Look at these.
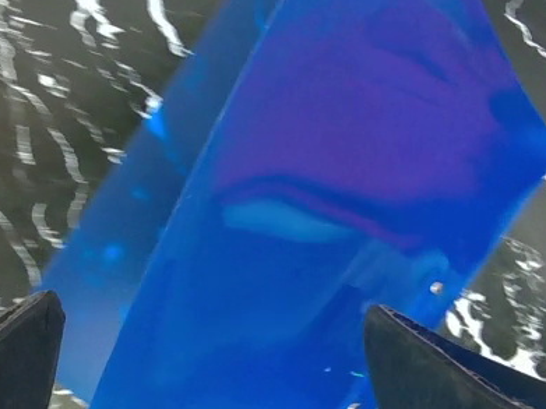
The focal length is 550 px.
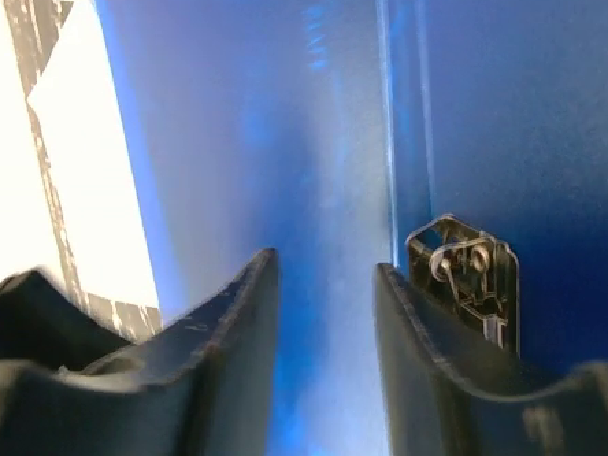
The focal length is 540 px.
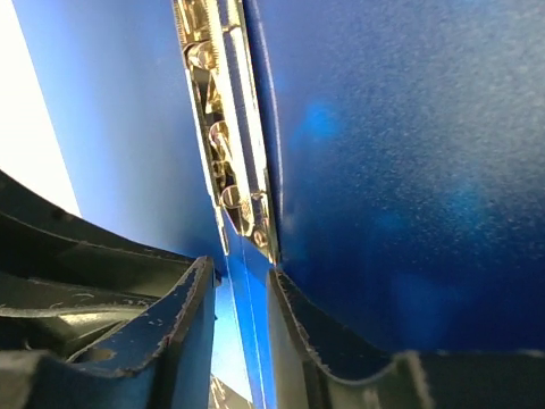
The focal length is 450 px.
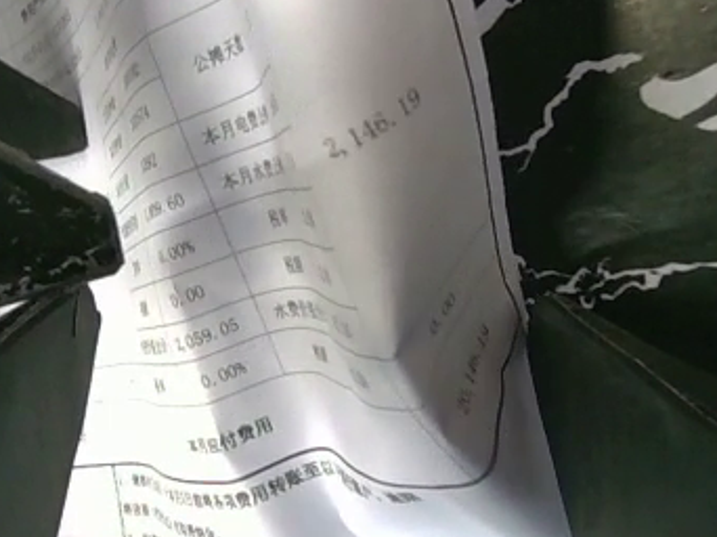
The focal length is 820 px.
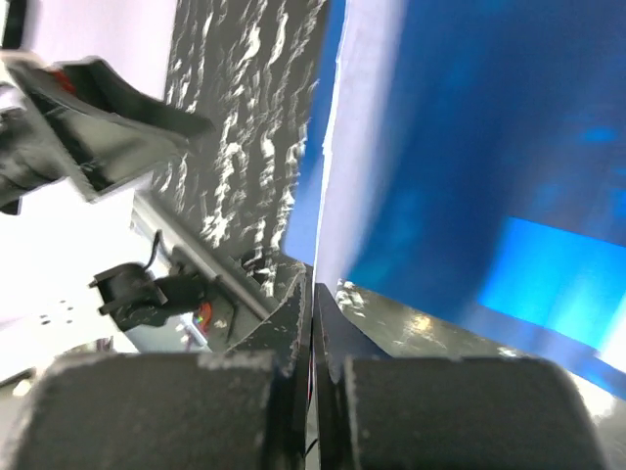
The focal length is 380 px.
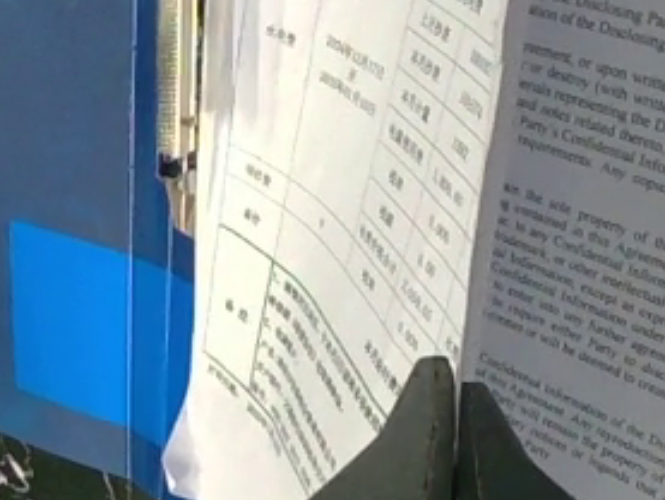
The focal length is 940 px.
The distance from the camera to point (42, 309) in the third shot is 16.8 centimeters.
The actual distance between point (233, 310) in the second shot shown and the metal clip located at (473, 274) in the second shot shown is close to 6.2 centimeters.
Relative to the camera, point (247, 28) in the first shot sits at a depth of 37.3 centimeters.
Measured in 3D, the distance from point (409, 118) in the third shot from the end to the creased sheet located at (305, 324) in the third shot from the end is 5.4 centimeters.
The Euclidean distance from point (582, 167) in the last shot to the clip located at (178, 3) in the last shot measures 12.6 centimeters.
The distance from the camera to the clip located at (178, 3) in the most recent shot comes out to 27.6 centimeters.
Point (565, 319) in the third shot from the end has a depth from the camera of 12.8 centimeters.
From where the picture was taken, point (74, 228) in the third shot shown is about 20.0 centimeters away.
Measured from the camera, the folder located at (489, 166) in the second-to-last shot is 29.9 centimeters away.
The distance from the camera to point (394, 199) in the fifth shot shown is 36.1 centimeters.
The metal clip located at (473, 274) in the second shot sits 13.1 centimeters from the camera.
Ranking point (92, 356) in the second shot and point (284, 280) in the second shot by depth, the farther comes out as point (92, 356) in the second shot.
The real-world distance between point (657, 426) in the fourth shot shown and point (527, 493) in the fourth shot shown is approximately 6.4 centimeters.
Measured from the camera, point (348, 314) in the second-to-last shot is 10.2 centimeters away.
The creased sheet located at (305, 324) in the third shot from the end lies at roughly 16.6 centimeters from the camera.
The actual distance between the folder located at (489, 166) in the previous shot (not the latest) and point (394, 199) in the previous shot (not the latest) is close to 9.0 centimeters.
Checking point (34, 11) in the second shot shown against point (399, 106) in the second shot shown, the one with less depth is point (399, 106) in the second shot shown.
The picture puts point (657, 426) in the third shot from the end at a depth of 9.5 centimeters.
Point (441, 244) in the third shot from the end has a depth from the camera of 13.7 centimeters.
